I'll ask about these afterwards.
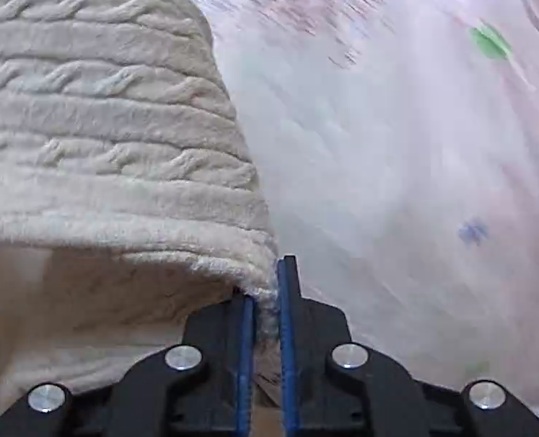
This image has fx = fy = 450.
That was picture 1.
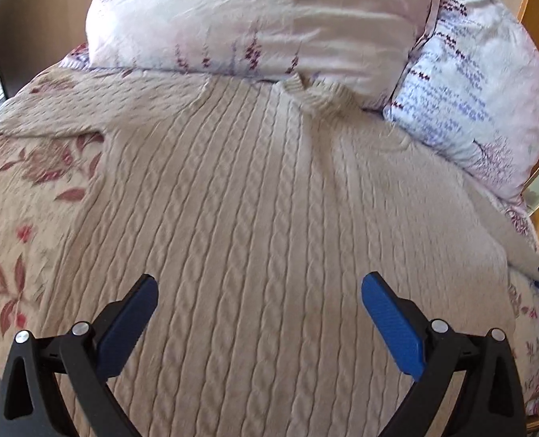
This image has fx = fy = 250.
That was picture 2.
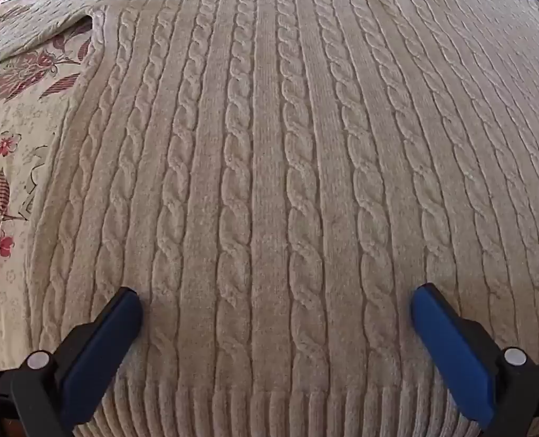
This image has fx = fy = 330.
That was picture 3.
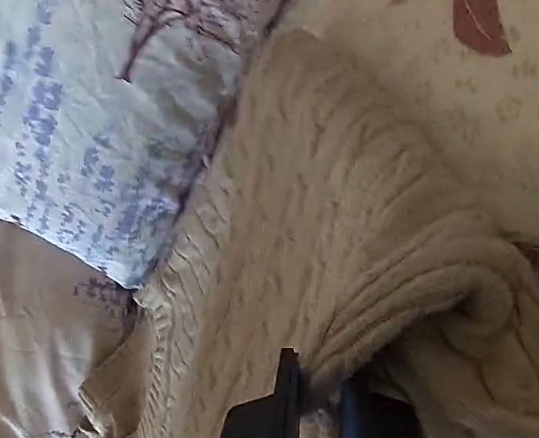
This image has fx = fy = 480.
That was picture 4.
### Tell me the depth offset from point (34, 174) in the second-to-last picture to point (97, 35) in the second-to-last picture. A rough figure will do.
The gap is 3 cm.

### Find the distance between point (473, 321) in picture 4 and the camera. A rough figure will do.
It's 10 cm away.

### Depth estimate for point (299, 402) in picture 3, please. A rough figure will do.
9 cm.

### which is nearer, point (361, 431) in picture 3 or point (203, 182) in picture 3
Point (361, 431) in picture 3 sits closer.

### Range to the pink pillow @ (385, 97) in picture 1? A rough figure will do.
Its depth is about 23 cm.

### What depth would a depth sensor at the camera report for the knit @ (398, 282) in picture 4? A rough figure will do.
Roughly 10 cm.

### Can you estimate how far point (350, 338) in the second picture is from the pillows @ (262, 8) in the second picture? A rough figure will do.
They're about 33 cm apart.

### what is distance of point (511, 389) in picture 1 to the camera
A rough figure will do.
It's 35 cm away.

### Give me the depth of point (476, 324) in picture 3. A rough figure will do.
8 cm from the camera.

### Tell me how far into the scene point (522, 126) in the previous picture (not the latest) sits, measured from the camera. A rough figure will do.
Estimated at 14 cm.

